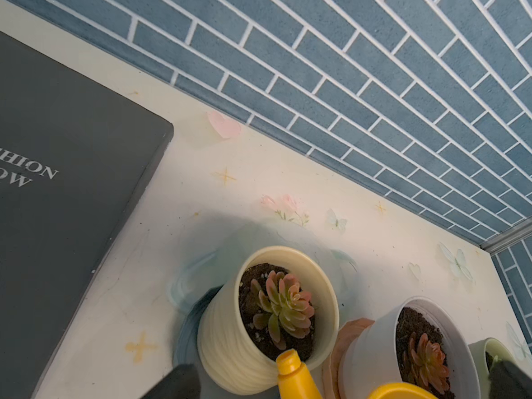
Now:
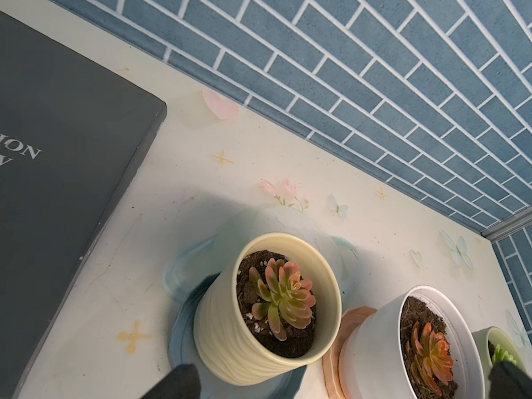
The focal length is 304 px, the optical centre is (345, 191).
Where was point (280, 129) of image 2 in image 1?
[281, 146]
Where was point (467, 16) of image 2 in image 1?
[457, 39]
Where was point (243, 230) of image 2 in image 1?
[245, 244]
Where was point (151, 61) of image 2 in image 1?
[159, 84]
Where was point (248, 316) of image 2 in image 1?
[249, 326]
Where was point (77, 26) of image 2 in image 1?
[90, 54]
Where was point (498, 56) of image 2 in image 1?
[489, 75]
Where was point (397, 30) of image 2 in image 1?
[391, 52]
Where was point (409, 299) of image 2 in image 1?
[405, 310]
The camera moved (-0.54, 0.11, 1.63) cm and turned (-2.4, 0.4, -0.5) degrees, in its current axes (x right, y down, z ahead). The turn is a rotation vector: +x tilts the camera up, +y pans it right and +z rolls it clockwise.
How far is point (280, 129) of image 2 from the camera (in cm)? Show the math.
In image 1: (281, 146)
Lens distortion: small
Corrected for the turn = (281, 146) rotated by (2.4, -0.4, 0.5) degrees = (279, 132)
Disparity in y = 132 - 129 = 3 px, too small to triangulate
Depth ~ 51.9 cm
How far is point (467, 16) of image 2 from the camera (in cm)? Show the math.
In image 1: (457, 39)
Lens distortion: small, but non-square pixels can throw off triangulation
Depth ~ 43.2 cm
